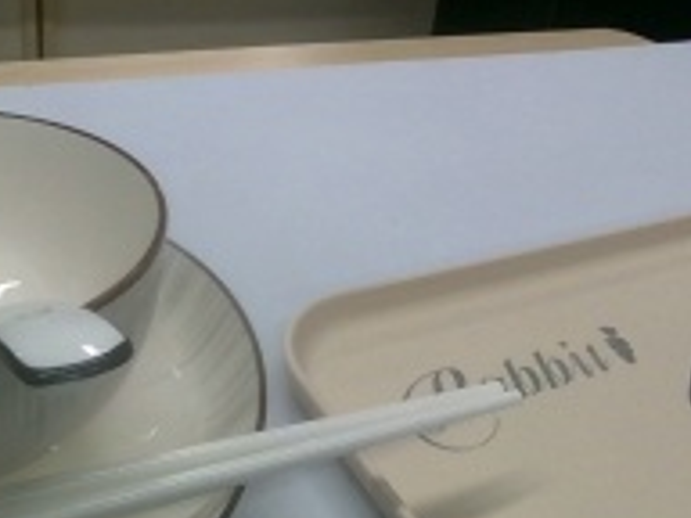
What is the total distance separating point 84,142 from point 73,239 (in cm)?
2.7

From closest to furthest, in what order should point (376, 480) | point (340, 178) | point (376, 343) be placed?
point (376, 480)
point (376, 343)
point (340, 178)

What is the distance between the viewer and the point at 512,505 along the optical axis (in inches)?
8.70

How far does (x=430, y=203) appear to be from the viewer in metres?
0.370

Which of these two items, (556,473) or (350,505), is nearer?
(350,505)

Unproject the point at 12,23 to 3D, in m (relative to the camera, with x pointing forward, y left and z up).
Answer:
(1.385, 0.628, 0.444)

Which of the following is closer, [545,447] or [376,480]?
[376,480]

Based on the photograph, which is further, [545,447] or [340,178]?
[340,178]

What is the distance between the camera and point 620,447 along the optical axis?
24.9 centimetres

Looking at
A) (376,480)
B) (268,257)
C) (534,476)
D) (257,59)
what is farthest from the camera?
(257,59)

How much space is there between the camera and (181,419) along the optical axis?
8.33 inches

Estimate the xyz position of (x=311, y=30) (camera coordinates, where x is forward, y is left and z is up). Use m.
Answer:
(1.865, 0.086, 0.553)

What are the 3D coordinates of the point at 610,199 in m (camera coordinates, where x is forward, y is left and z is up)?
(0.404, -0.129, 0.030)

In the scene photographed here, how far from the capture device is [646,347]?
0.969ft

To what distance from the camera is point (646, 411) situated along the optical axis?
0.869 ft

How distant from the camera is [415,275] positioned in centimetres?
29.0

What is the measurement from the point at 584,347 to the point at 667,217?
14.1cm

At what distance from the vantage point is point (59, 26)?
1479 mm

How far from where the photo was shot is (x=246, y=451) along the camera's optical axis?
177 mm

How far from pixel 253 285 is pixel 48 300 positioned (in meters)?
0.089

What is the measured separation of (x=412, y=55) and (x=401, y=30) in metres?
1.480

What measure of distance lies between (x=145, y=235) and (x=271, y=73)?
320 mm

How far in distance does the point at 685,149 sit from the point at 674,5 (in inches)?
38.41
